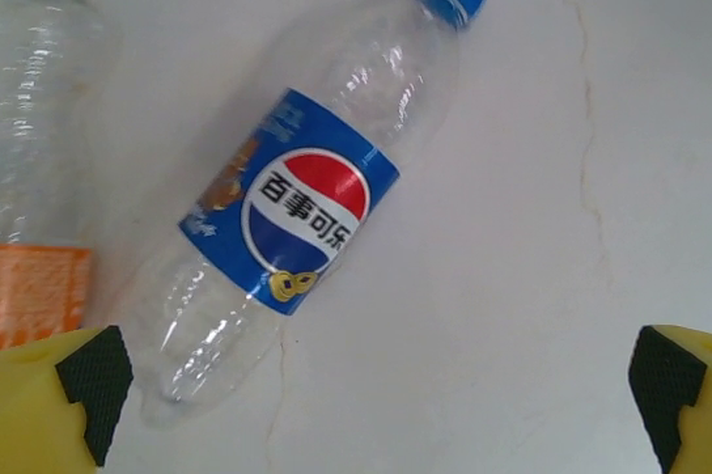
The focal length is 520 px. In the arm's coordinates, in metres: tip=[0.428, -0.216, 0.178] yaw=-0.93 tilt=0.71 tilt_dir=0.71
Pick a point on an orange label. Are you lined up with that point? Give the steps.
Orange label: pixel (16, 293)
Spot straight below the gripper: (396, 319)
Offset right in the picture ~ -0.145 m
Offset up in the picture ~ 0.012 m
Picture right, in the arm's axes = (cos(yaw), sin(yaw)) = (cos(-0.93), sin(-0.93)) = (0.598, -0.802)
Picture up, in the arm's axes = (-sin(yaw), cos(yaw)) = (0.802, 0.598)
Move = offset right * picture right + offset up * picture up = -0.145 * (0.598, -0.802) + 0.012 * (0.802, 0.598) = (-0.077, 0.123) m
Target = tip + move = (0.428, -0.216) + (-0.077, 0.123) = (0.351, -0.093) m
Distance to move = sqrt((-0.077)**2 + 0.123**2) = 0.145 m
Lined up (within 0.02 m)? 0.145 >= 0.02, so no
